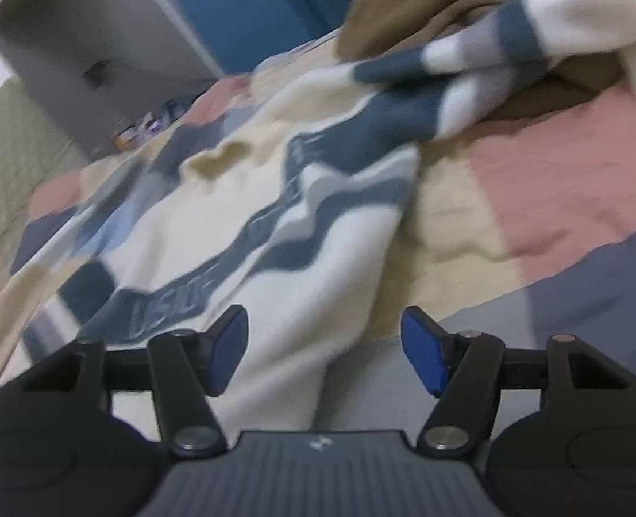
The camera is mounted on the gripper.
How far is it from the surface at (628, 312) over to the surface at (389, 71)? 29.3 cm
How far off is the surface at (528, 224) from whoever took this picture? 24.9 cm
Can you tell how far the surface at (286, 191) is from the camera? 39.4 cm
Based on this photo, what's the distance between the surface at (171, 361) and the surface at (60, 215)? 100.9 cm
Is the separation between the surface at (190, 251) and the camera under 75 cm? (Y/N) Y
Say which is more distant from the camera: the surface at (60, 215) or the surface at (171, 361). the surface at (60, 215)
distance from camera to the surface at (389, 71)? 36.5 cm
